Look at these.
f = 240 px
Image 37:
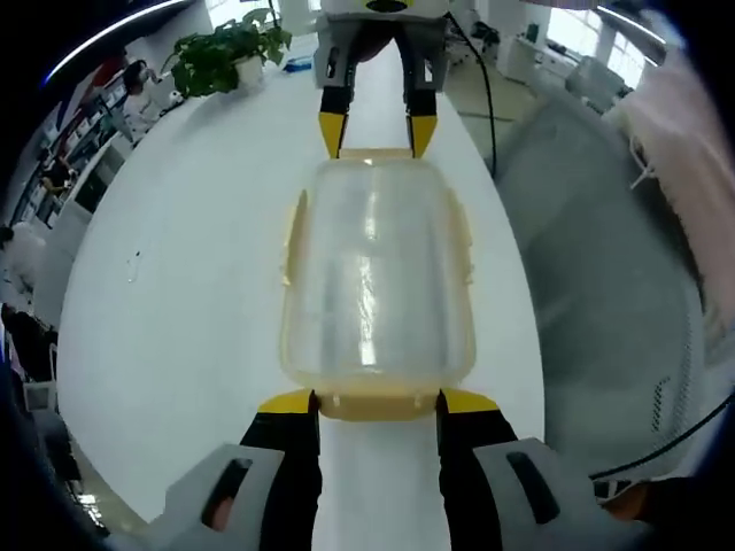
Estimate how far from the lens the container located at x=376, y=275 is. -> Maybe 19.4 centimetres.
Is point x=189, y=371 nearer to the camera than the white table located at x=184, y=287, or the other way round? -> It's point x=189, y=371.
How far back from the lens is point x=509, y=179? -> The camera is 31.9 centimetres from point x=509, y=179.
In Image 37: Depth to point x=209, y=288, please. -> Maybe 24.1 centimetres.
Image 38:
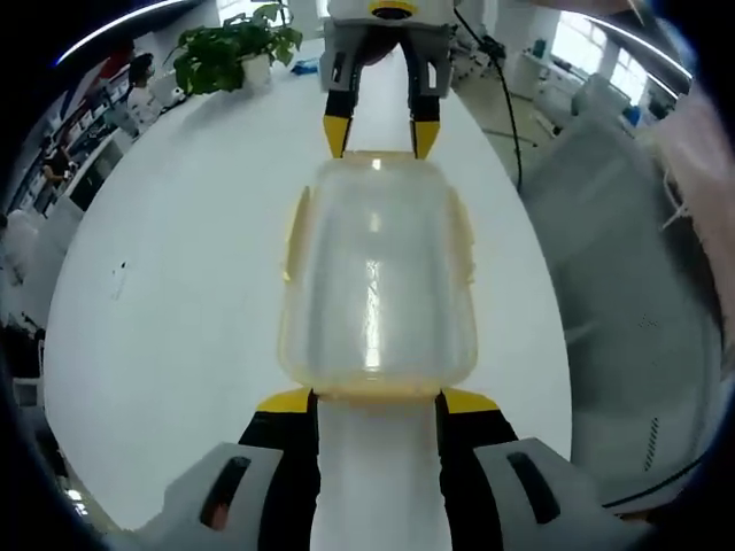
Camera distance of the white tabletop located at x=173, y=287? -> Somewhere near 21.1 centimetres.
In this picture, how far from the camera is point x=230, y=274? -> 21.9 centimetres from the camera.
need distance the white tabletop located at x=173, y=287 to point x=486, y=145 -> I get 48.7 centimetres.
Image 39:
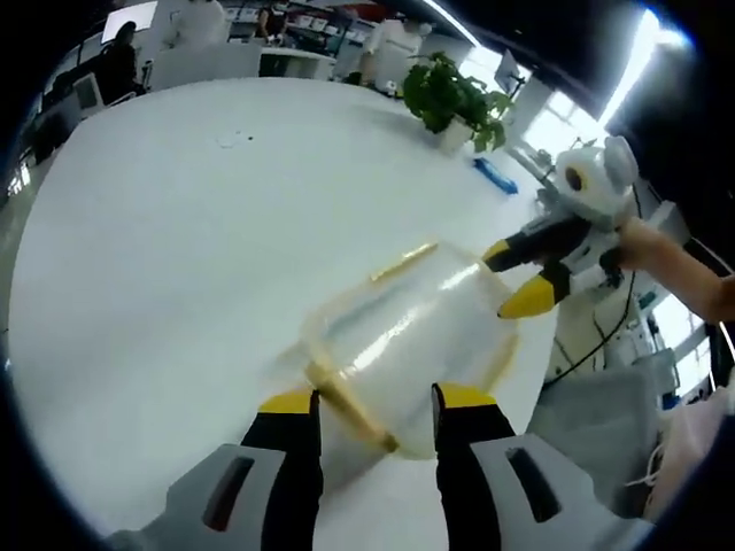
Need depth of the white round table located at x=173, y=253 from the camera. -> Close to 17.4 centimetres.
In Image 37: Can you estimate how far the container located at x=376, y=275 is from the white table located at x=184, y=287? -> About 25.3 centimetres apart.
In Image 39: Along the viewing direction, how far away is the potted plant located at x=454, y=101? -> Close to 51.5 centimetres.
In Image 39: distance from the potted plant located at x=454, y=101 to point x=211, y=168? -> It comes to 61.0 centimetres.
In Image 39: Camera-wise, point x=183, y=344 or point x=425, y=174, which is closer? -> Point x=183, y=344, I think.
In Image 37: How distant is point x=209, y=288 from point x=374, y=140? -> I get 31.0 centimetres.
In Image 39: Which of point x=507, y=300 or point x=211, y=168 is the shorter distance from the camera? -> That would be point x=507, y=300.
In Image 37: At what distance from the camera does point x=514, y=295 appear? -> Estimated at 22.6 centimetres.
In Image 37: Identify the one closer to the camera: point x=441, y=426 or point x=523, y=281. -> It's point x=441, y=426.
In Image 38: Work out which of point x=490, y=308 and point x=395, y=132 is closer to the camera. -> Point x=490, y=308 sits closer.
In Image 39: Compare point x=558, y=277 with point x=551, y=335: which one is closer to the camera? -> Going with point x=558, y=277.
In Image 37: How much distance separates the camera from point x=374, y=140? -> About 33.2 centimetres.
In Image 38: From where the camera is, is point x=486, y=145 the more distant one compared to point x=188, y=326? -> yes
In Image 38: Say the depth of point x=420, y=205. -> Depth: 21.8 centimetres.
